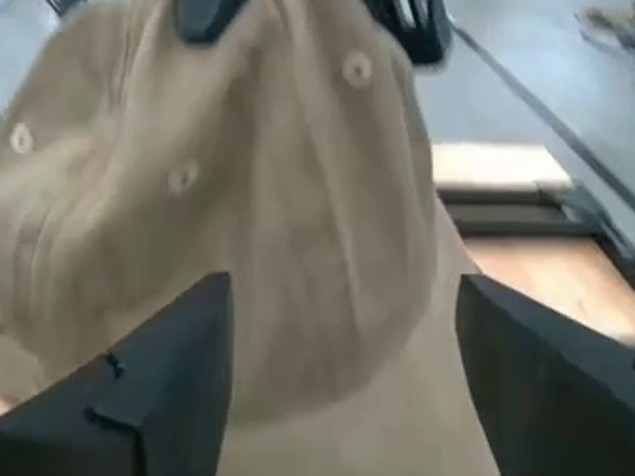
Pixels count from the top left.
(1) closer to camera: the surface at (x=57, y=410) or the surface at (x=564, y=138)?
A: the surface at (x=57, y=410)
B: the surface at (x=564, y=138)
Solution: A
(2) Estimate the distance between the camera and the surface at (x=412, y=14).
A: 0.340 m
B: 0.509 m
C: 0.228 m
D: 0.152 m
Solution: C
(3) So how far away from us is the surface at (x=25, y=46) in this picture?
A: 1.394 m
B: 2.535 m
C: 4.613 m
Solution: B
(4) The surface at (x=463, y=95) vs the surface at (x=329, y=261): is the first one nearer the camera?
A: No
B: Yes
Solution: A
